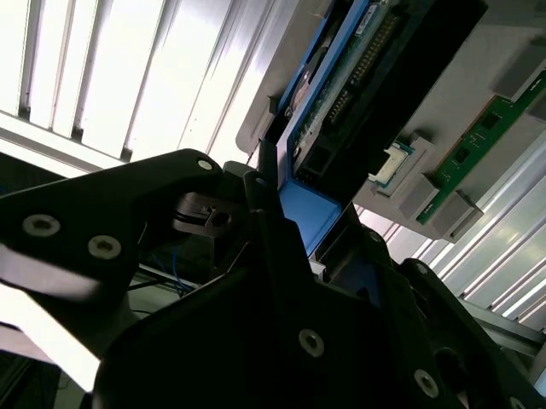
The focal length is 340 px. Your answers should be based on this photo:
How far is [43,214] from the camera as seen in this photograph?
0.07 meters

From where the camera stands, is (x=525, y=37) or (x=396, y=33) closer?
(x=396, y=33)

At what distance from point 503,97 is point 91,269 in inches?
10.70

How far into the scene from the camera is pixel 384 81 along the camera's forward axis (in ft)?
0.32

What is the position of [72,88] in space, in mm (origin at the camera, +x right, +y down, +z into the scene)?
(-147, -85, 247)

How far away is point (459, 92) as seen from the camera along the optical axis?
240 mm

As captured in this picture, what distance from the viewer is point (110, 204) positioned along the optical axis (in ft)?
0.25

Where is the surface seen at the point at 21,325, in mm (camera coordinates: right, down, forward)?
(-50, 25, 66)

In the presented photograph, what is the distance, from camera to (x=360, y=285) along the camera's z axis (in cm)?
9.9

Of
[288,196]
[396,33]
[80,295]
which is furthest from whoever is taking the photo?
[288,196]

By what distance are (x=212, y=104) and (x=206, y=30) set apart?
0.165 feet

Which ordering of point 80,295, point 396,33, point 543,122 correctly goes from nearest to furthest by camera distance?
point 80,295 < point 396,33 < point 543,122

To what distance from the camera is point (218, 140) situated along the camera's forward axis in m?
0.27

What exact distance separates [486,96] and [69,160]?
328mm

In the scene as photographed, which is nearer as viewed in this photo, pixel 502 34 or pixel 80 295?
pixel 80 295

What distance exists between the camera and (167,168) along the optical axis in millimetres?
97

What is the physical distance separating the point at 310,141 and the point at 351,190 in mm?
21

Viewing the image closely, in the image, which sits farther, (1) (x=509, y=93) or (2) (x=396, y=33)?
(1) (x=509, y=93)

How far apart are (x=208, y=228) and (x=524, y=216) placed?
12.33 inches

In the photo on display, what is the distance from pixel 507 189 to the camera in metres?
0.28

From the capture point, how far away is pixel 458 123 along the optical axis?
0.824 ft

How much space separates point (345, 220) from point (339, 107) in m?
0.04

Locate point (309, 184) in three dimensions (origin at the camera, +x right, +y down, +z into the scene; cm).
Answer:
(1.3, -0.6, 11.4)
